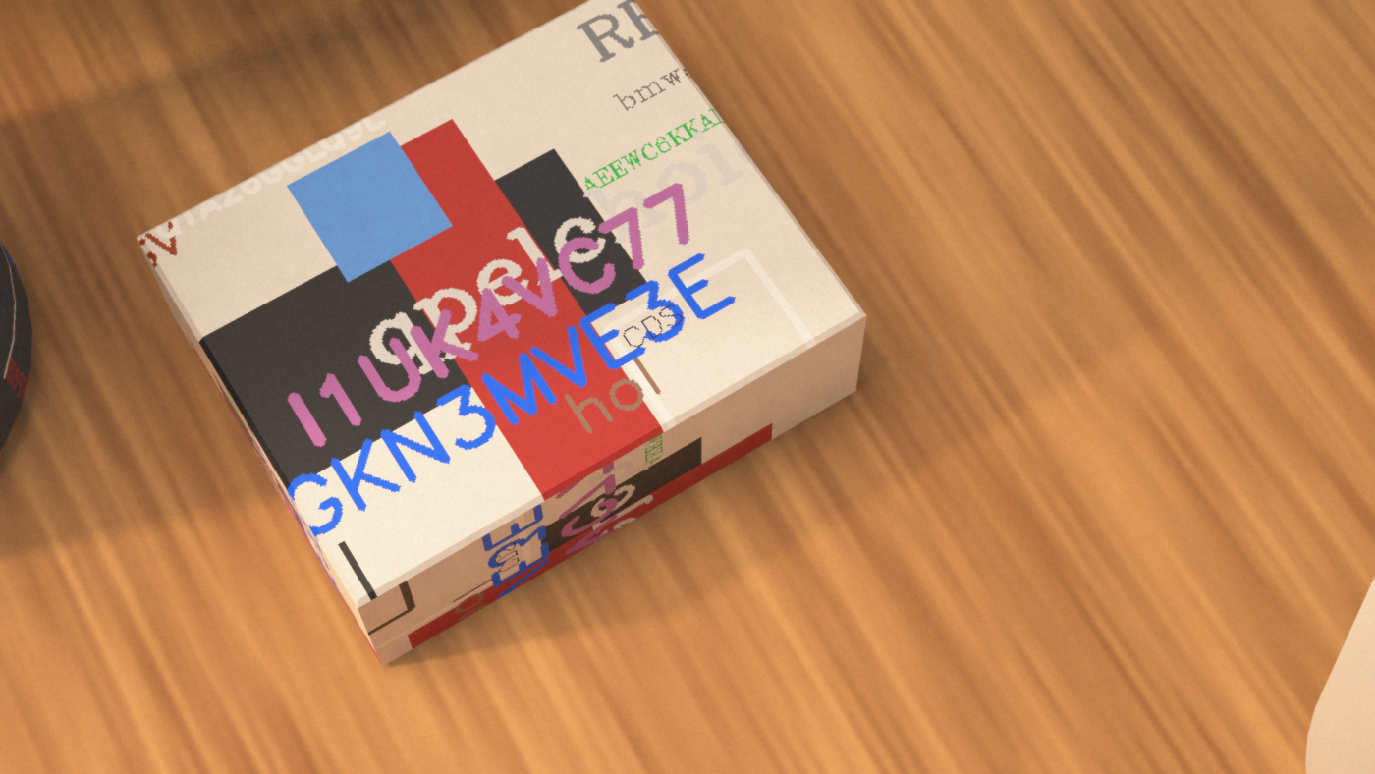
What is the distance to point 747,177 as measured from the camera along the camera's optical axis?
341mm

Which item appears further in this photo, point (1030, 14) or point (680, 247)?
point (1030, 14)

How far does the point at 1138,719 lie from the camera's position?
334 mm

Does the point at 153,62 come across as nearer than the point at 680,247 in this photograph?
No

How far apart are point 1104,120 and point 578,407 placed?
0.109 metres

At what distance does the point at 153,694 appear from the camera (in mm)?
337

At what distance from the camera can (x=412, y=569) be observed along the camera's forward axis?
12.41 inches

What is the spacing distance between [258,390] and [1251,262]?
0.518ft

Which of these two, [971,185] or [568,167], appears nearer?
[568,167]

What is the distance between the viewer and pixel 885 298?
363 millimetres

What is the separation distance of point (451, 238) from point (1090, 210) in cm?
10.6

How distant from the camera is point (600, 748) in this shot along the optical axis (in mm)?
333

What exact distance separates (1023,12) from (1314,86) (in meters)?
0.050

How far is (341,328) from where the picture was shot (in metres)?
0.331

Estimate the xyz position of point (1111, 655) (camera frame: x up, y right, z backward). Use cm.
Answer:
(-4.0, 6.3, -33.9)

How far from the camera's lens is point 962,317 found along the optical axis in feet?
1.187

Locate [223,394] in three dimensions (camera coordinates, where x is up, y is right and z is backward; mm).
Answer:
(-1, -70, -345)

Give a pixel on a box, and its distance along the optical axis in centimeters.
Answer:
[506, 317], 33.1 centimeters
